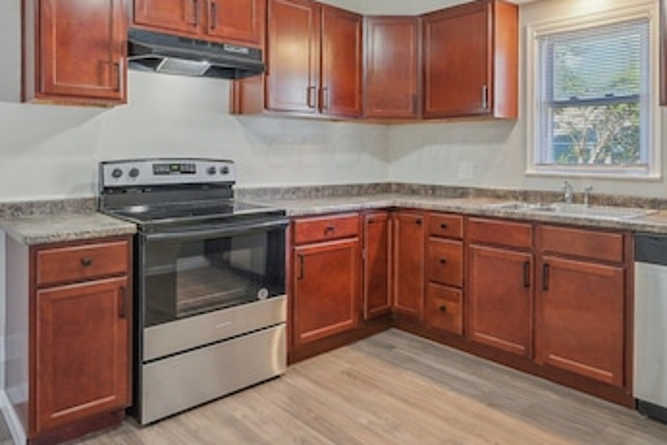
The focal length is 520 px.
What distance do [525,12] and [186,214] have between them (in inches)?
101

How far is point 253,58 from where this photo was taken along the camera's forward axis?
3120 mm

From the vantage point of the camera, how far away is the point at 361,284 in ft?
11.7

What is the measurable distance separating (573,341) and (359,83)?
2265 millimetres

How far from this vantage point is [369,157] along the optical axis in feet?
14.3

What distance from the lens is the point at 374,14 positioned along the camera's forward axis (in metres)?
4.16

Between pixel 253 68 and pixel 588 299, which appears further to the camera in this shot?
pixel 253 68

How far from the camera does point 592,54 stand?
3.05 m

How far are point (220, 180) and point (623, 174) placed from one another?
2.53m

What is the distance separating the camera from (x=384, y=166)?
447 centimetres

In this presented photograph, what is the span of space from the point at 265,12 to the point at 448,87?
1.34 metres

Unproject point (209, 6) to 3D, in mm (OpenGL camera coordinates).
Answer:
(-720, 1280, -2984)

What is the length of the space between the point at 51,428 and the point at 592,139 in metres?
3.22

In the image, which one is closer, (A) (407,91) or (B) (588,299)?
(B) (588,299)

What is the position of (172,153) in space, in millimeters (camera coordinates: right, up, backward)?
(-988, 458, -3338)

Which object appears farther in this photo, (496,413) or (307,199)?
(307,199)

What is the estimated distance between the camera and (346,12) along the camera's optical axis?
3656 mm

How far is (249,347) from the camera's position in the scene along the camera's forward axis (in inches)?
118

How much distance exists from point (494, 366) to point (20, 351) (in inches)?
96.5

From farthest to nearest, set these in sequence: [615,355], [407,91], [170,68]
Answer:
1. [407,91]
2. [170,68]
3. [615,355]

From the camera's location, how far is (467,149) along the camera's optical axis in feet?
12.5

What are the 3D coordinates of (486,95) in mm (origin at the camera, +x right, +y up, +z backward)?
(1028, 854, -3281)

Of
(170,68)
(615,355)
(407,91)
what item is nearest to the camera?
(615,355)
